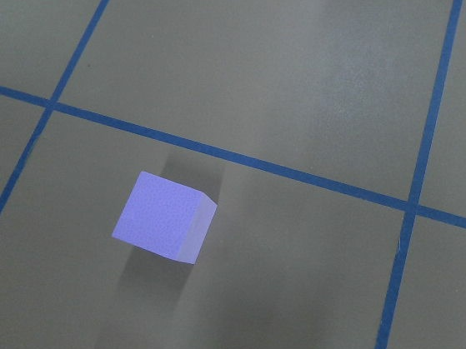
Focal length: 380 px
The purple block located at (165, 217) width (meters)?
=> 0.078 m
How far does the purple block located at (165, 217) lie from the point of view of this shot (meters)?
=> 0.326 m
